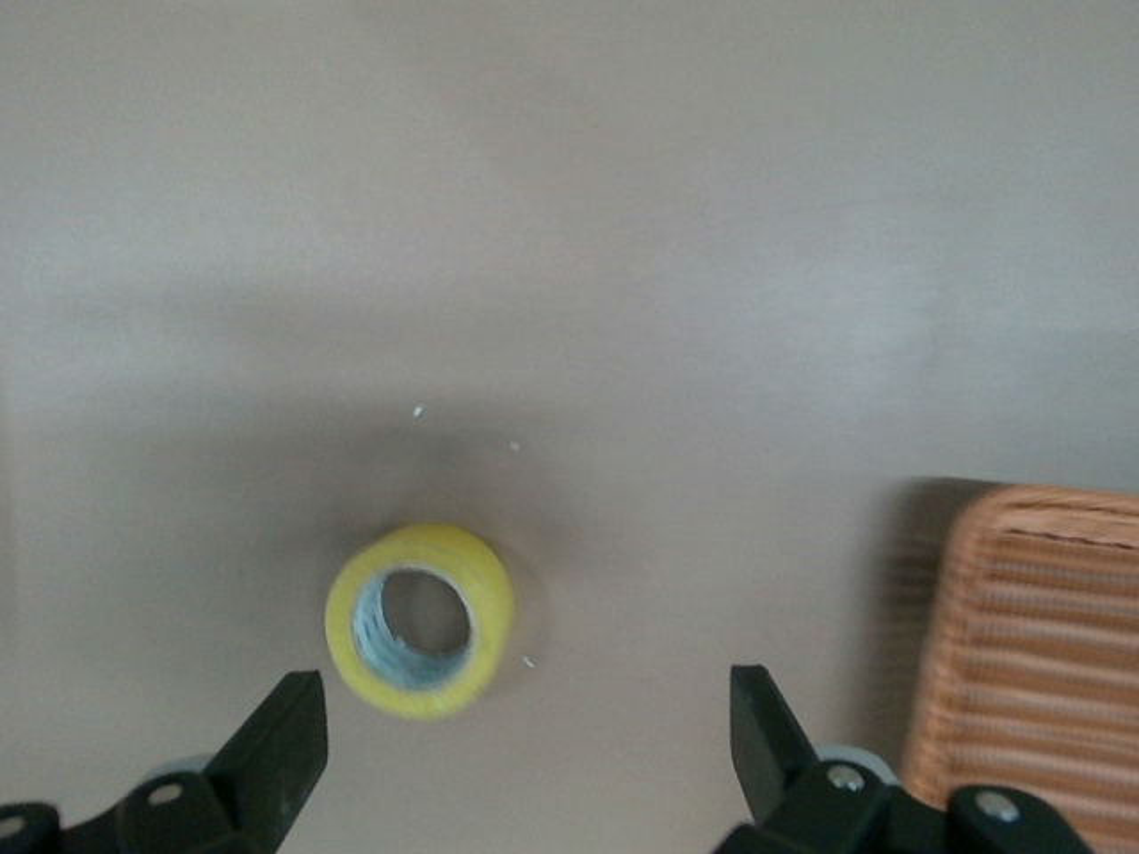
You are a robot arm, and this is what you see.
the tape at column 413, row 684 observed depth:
42.4 centimetres
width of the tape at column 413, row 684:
11.1 centimetres
